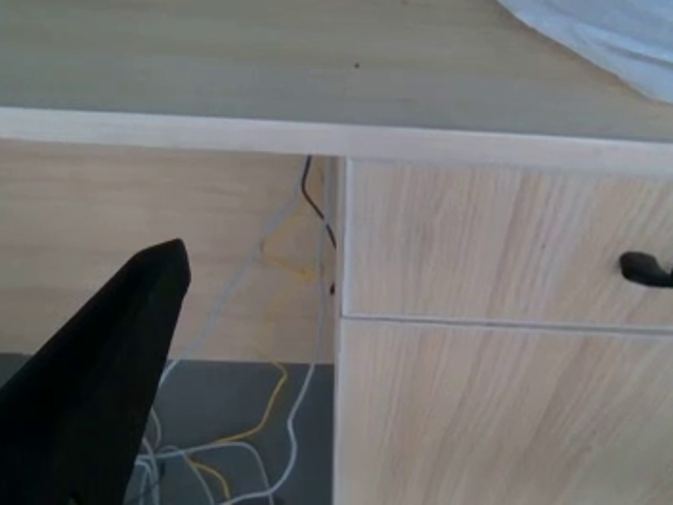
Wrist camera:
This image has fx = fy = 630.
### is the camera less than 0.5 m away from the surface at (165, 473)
nope

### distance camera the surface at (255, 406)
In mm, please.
About 1248 mm.

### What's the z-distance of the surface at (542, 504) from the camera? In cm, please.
The camera is 62.4 cm from the surface at (542, 504).

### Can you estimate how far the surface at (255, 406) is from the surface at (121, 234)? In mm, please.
Close to 429 mm.

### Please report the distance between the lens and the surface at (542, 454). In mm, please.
546 mm from the camera.

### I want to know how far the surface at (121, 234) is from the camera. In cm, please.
Somewhere near 106.3 cm.

